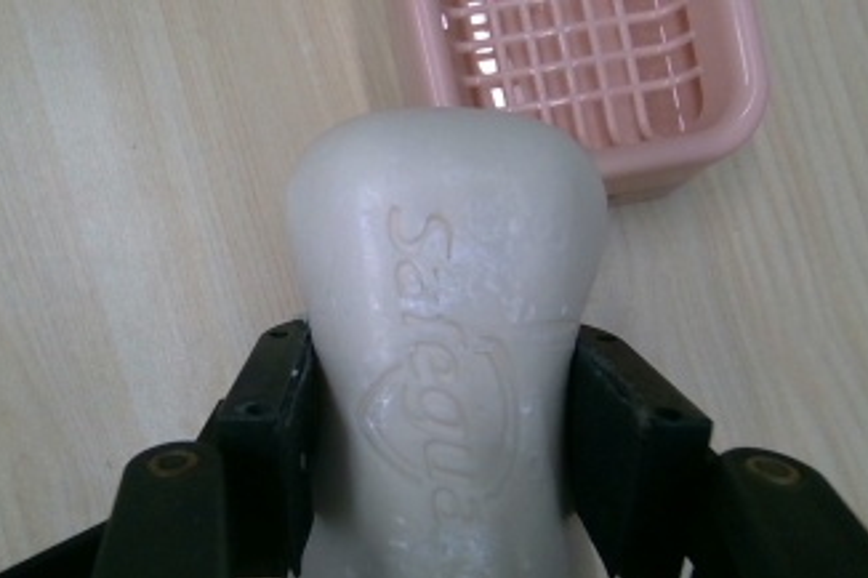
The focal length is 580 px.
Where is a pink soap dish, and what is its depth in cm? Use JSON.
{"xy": [597, 81], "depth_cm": 16.1}
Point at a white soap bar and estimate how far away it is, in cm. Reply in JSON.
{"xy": [440, 360], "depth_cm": 6.7}
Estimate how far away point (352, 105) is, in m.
0.174
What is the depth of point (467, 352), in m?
0.067
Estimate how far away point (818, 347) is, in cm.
17.3
